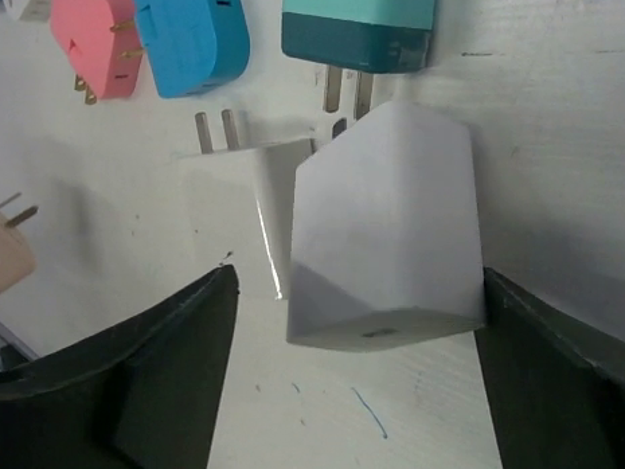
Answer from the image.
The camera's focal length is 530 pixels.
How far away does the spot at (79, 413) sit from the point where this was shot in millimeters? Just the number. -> 68
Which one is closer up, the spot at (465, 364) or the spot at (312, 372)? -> spot at (465, 364)
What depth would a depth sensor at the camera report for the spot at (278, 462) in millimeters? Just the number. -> 273
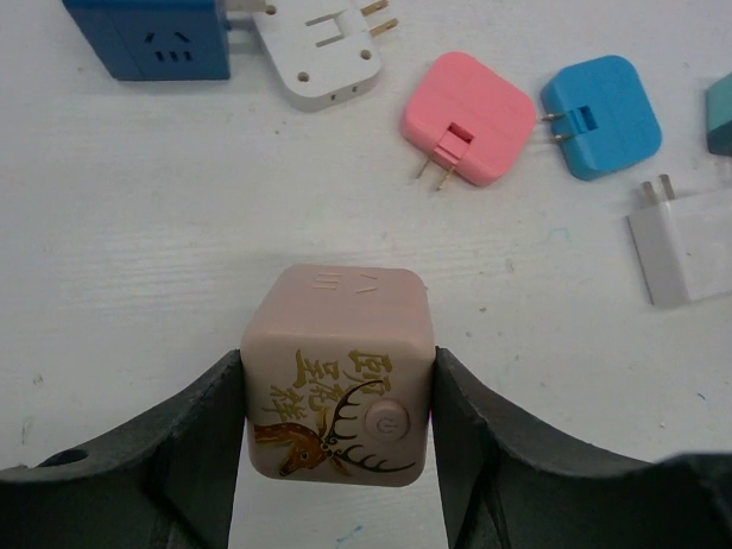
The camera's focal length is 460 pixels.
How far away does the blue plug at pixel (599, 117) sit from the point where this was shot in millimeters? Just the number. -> 259
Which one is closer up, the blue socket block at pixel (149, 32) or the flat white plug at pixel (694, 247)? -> blue socket block
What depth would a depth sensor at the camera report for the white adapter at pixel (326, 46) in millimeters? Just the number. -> 239
